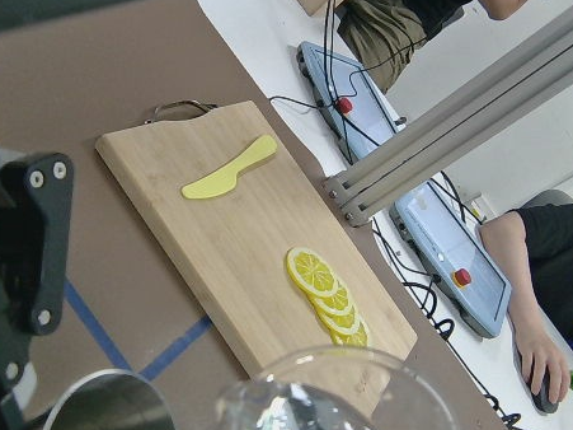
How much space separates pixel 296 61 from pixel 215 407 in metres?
0.81

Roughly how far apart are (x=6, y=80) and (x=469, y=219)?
1083 mm

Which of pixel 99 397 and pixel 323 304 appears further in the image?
pixel 323 304

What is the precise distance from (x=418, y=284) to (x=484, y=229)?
42.2 cm

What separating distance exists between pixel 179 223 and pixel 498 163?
2.28 m

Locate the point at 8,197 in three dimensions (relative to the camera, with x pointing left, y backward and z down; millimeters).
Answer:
(87, -184, -5)

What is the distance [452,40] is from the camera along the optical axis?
2.42m

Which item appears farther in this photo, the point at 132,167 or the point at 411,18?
the point at 411,18

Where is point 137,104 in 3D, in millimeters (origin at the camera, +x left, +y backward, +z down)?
(140, -550, -103)

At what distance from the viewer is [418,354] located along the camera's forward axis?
67.5cm

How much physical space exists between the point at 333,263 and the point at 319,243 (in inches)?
1.00

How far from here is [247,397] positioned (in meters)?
0.16

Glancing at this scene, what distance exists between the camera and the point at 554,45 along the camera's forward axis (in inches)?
21.72

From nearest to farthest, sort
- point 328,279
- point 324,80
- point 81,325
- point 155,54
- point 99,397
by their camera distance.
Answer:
point 99,397 → point 81,325 → point 328,279 → point 155,54 → point 324,80

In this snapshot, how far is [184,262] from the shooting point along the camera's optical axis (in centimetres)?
47.0

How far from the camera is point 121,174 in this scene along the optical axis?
0.47m

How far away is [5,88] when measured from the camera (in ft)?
1.48

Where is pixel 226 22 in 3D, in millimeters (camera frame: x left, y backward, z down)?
(102, -996, -329)

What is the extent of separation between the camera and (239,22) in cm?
103.1

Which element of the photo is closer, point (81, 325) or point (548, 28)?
point (81, 325)

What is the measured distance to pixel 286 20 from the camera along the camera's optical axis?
3.892 ft

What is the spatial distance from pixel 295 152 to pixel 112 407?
0.55 meters

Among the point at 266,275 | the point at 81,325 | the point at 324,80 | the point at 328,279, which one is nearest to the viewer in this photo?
the point at 81,325
